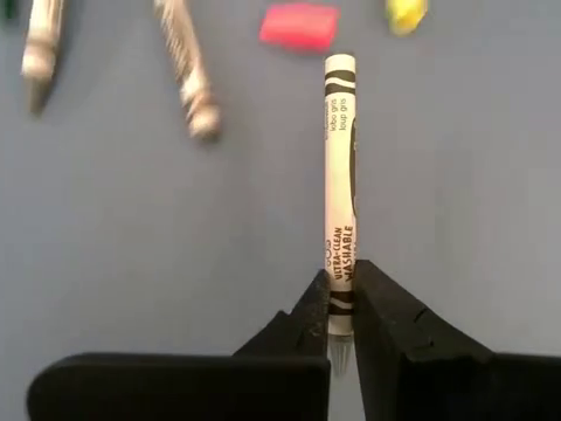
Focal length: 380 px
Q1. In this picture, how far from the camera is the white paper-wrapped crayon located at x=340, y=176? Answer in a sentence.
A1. Looking through the camera, the white paper-wrapped crayon located at x=340, y=176 is about 9.6 centimetres away.

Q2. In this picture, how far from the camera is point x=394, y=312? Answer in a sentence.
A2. Looking through the camera, point x=394, y=312 is about 7.2 centimetres away.

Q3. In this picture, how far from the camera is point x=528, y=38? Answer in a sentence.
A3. Looking through the camera, point x=528, y=38 is about 15.6 centimetres away.

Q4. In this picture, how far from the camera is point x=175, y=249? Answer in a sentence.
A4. Looking through the camera, point x=175, y=249 is about 12.5 centimetres away.

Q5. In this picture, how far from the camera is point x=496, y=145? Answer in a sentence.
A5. Looking through the camera, point x=496, y=145 is about 14.9 centimetres away.

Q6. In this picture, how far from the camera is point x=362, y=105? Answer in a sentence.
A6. Looking through the camera, point x=362, y=105 is about 14.1 centimetres away.

